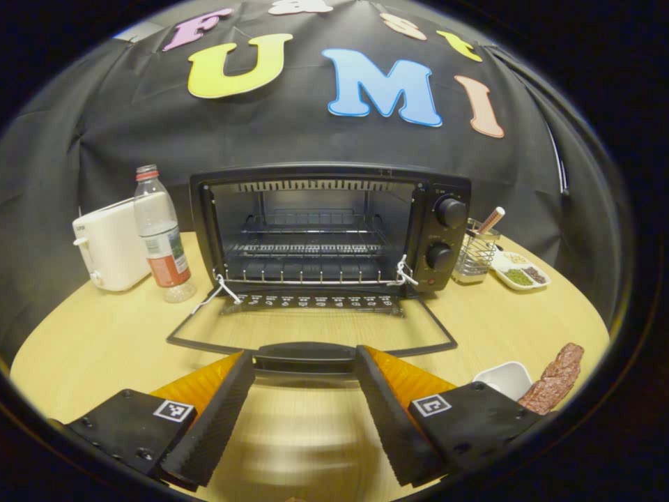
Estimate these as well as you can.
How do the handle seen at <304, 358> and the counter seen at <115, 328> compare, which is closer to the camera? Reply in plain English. The handle is closer.
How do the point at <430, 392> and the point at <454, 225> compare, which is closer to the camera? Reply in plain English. The point at <430, 392> is closer.
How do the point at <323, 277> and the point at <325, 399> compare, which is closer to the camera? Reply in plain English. The point at <325, 399> is closer.
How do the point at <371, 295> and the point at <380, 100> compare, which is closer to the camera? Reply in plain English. The point at <371, 295> is closer.
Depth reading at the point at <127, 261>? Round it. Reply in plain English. Around 0.28 meters.
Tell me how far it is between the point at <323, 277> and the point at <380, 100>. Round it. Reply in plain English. About 0.57 meters apart.
